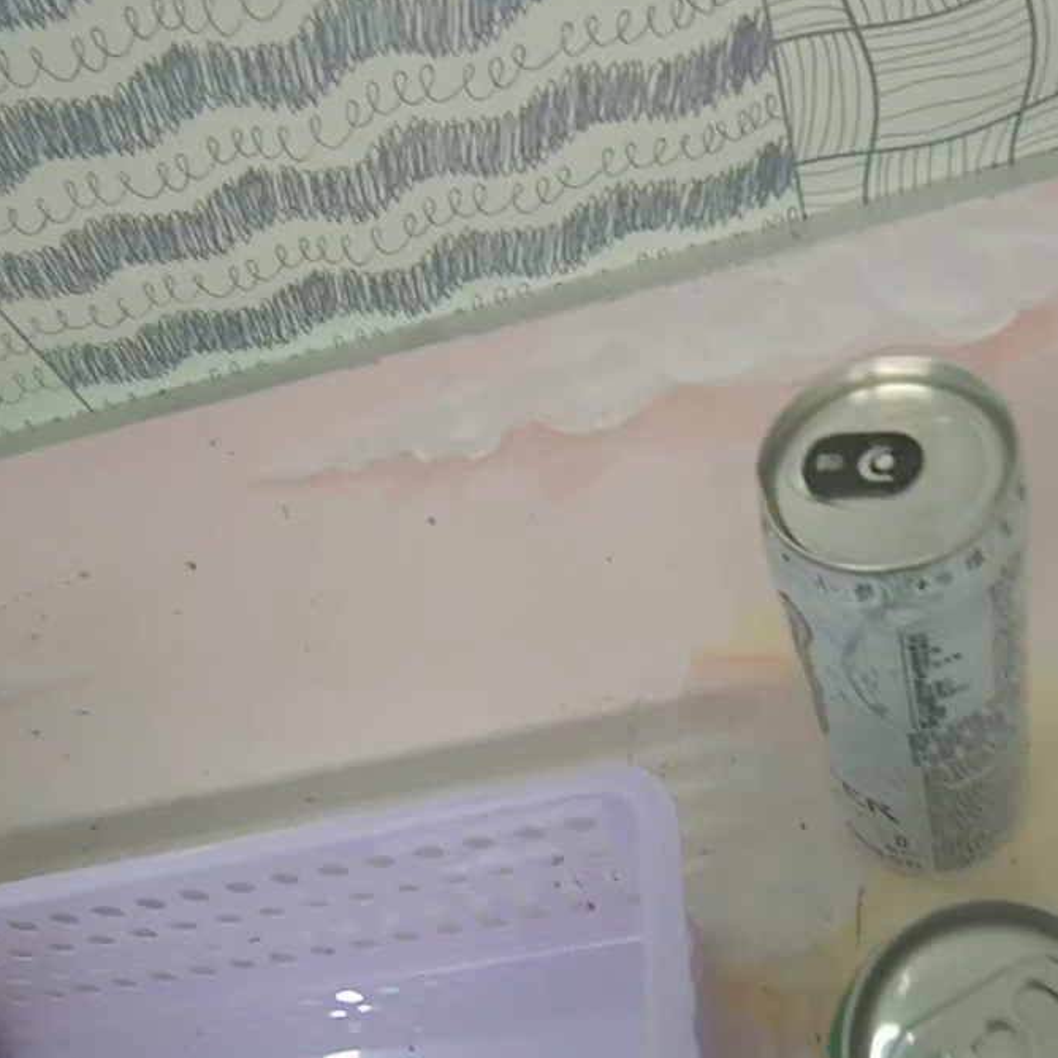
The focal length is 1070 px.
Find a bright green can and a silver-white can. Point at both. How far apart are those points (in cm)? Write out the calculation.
Bright green can: pixel (1011, 1050), depth ≈ 18.6 cm
Silver-white can: pixel (894, 483), depth ≈ 21.8 cm
Gap in the image plane ≈ 9.8 cm
Depth gap = 21.8 - 18.6 = 3.2 cm
Distance = √(gap in the image plane² + depth gap²) = √(9.8² + 3.2²) = 10.3 cm
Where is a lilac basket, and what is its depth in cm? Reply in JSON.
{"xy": [346, 1044], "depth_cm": 34.6}
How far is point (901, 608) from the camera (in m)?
0.215
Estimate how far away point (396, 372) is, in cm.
52.7
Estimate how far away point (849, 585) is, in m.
0.213
